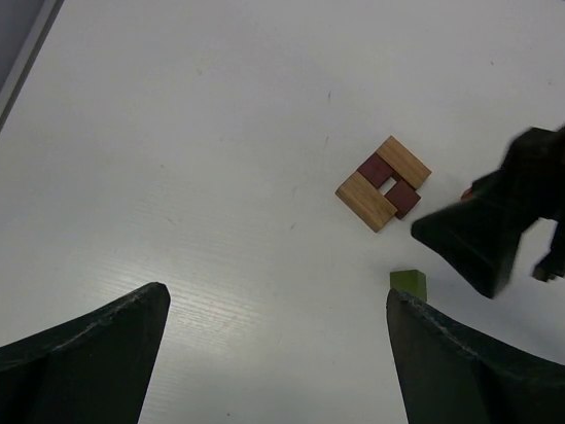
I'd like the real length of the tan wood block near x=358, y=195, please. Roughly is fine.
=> I make the tan wood block near x=358, y=195 about 6 cm.
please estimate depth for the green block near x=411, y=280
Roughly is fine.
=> That's 39 cm.
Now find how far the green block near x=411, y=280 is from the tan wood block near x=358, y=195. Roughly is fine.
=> Around 10 cm, point to point.
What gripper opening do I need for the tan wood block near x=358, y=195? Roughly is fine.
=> roughly 3 cm
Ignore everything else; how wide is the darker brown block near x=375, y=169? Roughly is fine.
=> 3 cm or so.
